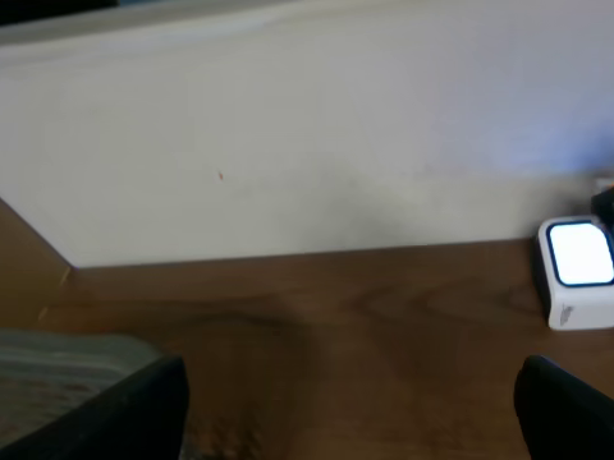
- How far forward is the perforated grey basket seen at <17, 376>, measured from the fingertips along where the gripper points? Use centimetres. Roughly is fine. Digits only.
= 15
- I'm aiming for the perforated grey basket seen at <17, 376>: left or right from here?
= left
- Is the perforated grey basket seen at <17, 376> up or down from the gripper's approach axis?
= down
